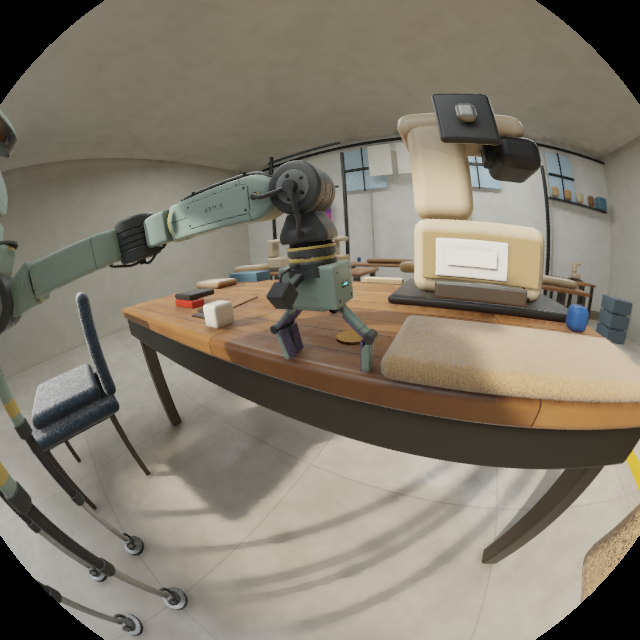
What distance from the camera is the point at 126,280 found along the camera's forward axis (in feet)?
10.639

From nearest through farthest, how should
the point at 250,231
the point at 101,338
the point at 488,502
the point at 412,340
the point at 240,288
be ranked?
the point at 412,340, the point at 488,502, the point at 240,288, the point at 101,338, the point at 250,231

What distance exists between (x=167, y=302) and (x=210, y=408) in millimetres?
805

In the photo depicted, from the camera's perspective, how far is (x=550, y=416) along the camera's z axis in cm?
17.3

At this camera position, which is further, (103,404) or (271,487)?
(271,487)

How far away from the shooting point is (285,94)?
213.3cm

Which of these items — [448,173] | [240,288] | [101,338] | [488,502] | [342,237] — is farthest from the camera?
[101,338]

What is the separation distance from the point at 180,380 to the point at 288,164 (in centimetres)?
202.8

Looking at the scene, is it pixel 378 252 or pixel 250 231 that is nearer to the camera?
pixel 378 252

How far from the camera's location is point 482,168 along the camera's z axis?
2758 millimetres

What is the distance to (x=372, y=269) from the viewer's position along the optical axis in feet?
8.021

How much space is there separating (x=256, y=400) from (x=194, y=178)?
5649 millimetres

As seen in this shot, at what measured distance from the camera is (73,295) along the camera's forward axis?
2.317 meters

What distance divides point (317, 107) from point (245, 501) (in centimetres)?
447.1

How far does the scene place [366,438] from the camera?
34.8 cm

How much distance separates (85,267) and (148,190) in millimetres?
4883

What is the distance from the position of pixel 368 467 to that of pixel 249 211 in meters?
1.105

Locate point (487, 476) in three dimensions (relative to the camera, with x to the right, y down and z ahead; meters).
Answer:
(0.779, 0.728, 0.706)

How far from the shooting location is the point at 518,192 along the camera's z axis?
2.608m

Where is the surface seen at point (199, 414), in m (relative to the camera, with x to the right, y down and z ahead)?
(-0.800, 0.628, 1.314)

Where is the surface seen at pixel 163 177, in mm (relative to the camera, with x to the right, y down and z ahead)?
(-3254, -2963, 3417)

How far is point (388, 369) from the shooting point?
0.900 ft

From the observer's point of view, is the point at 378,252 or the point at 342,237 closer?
the point at 342,237
